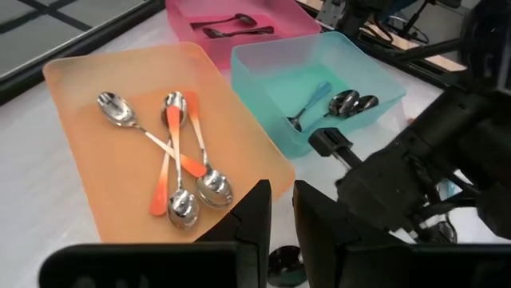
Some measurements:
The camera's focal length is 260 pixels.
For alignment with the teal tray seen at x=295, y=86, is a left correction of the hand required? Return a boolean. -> false
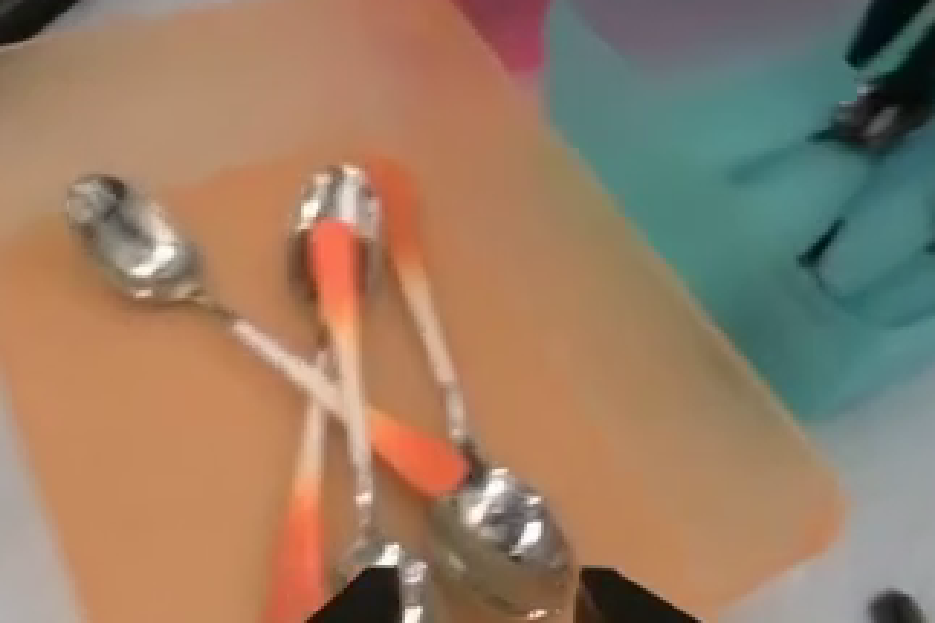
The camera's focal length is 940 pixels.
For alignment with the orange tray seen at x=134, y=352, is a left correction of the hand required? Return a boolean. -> true
